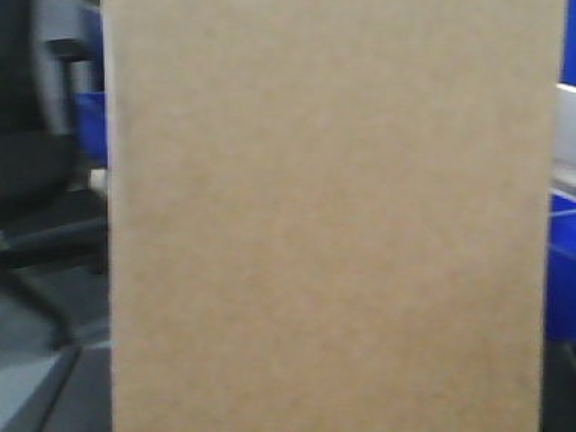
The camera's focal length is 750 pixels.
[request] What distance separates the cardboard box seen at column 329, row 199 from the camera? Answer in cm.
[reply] 7.6 centimeters
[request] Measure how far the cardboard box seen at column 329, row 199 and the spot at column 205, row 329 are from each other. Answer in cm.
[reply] 1.9 centimeters
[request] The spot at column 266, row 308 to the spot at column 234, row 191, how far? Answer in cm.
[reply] 1.3 centimeters
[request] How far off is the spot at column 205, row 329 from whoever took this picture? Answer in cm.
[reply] 7.9 centimeters
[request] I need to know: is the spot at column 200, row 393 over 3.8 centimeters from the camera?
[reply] Yes
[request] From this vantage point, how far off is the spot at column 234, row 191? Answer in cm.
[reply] 7.5 centimeters
